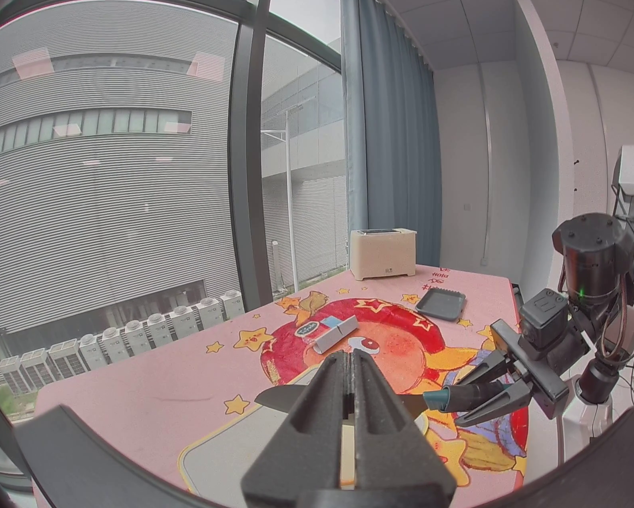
How far back from the lens is the spot at (172,257)?
[A] 73.5 centimetres
[B] 23.9 centimetres
[C] 13.6 centimetres
[D] 41.9 centimetres
Answer:
[A]
whats closer to the camera the spot at (342,147) or the spot at (395,294)
[A] the spot at (342,147)
[B] the spot at (395,294)
Answer:
[B]
does the spot at (493,377) sit closer to the lens than the spot at (424,333) does
[A] No
[B] Yes
Answer:
[B]
